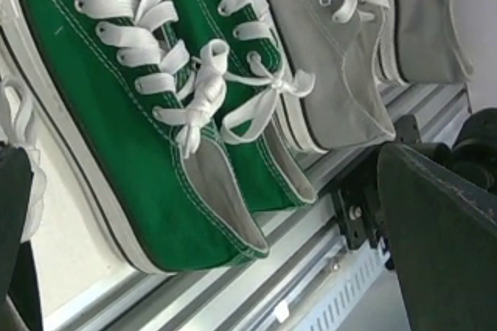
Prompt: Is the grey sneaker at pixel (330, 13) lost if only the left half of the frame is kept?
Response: yes

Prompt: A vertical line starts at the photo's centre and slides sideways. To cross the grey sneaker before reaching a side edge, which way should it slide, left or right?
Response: right

